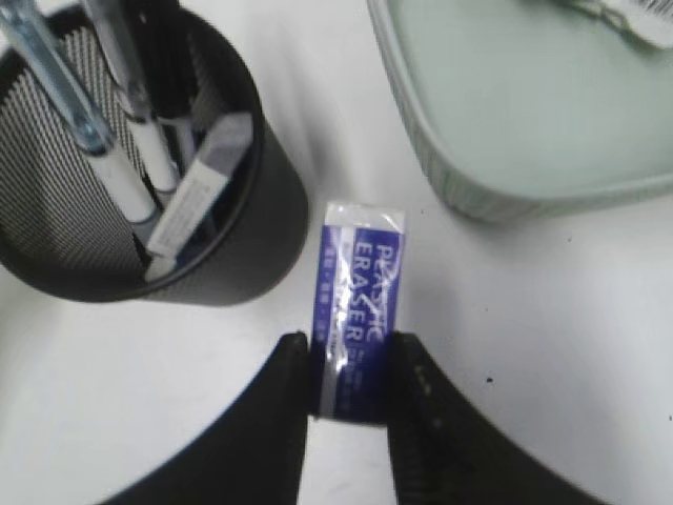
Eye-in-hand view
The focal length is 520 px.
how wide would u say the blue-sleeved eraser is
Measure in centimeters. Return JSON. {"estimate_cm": 1.9}
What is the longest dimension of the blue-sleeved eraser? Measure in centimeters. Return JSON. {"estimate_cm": 4.9}
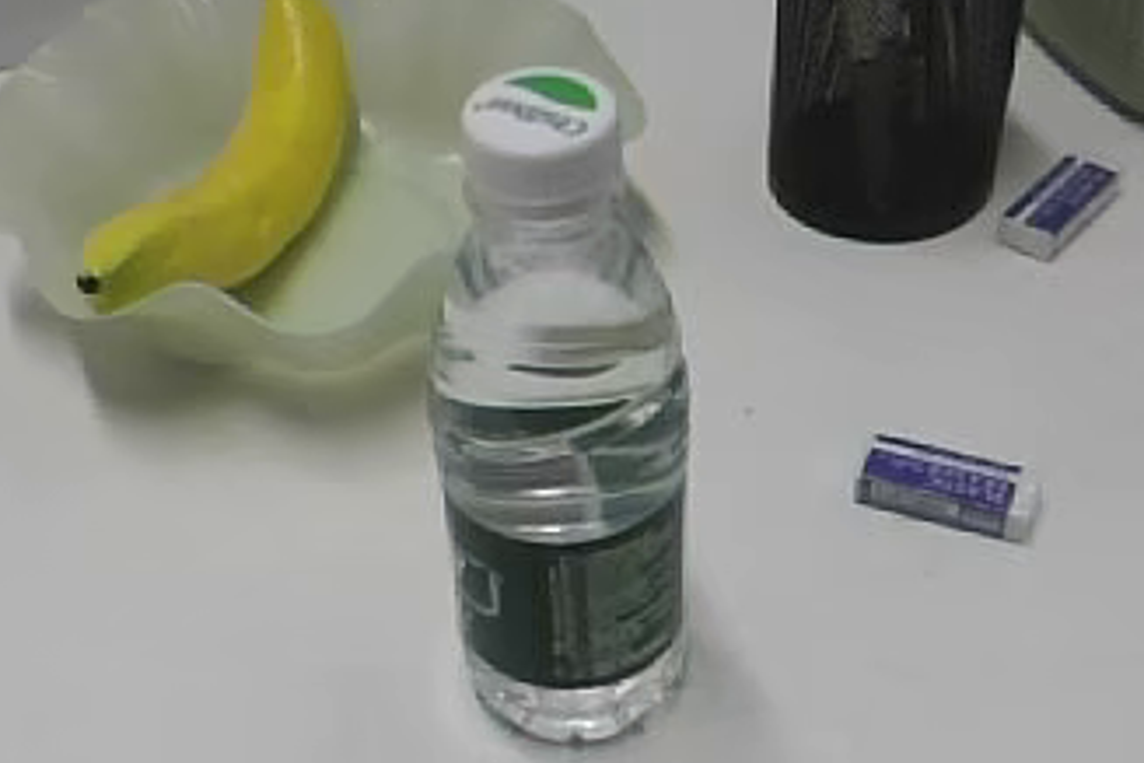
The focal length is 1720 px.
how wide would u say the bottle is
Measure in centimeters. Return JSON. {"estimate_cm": 5.8}
